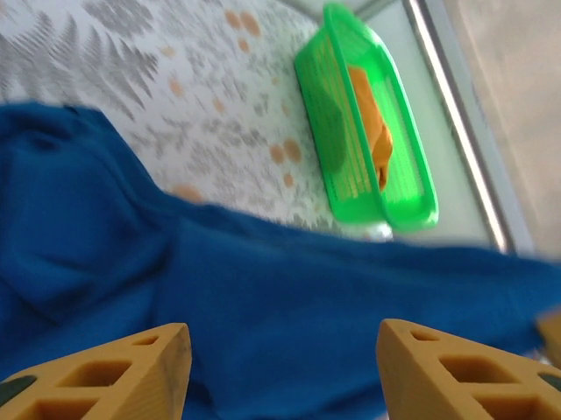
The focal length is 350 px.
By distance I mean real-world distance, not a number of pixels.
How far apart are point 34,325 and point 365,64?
68.3cm

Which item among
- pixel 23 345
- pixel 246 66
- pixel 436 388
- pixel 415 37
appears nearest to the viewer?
pixel 436 388

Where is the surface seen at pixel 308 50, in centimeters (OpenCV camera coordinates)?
(5.0, -25.3, 54.3)

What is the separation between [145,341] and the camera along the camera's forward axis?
8.1 centimetres

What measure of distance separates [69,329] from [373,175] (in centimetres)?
37.6

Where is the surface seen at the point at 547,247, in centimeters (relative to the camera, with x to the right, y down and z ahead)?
(50.8, 7.0, 64.1)

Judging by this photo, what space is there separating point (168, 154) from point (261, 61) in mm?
253

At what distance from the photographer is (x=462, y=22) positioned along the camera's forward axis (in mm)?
680

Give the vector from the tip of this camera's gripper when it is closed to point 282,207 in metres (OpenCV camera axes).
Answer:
(0.006, -0.038, 0.356)

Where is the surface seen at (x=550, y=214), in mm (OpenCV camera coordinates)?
(506, 9, 632)

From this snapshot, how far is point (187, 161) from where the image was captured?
35.3 cm

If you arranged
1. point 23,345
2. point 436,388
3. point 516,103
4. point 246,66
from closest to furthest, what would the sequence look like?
point 436,388, point 23,345, point 246,66, point 516,103

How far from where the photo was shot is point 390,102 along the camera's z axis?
683mm

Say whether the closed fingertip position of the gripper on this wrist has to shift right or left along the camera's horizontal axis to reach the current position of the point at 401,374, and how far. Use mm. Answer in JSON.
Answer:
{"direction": "right", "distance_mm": 26}

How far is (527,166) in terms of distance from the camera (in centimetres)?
64.4

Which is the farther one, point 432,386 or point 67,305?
point 67,305

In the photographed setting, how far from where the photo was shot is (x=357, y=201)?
0.491m

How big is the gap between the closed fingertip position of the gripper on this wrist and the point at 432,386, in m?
0.041

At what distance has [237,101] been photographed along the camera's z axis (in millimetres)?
442

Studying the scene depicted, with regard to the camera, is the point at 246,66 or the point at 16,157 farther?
the point at 246,66

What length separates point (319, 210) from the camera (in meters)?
0.514

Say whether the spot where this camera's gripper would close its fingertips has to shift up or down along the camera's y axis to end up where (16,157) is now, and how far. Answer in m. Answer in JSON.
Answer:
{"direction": "up", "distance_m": 0.066}

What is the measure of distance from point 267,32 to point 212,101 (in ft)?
0.719

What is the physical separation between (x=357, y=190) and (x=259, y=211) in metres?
0.154

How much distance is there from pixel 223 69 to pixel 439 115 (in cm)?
51.2

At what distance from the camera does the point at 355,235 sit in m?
0.575

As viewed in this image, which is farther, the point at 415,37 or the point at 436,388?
the point at 415,37
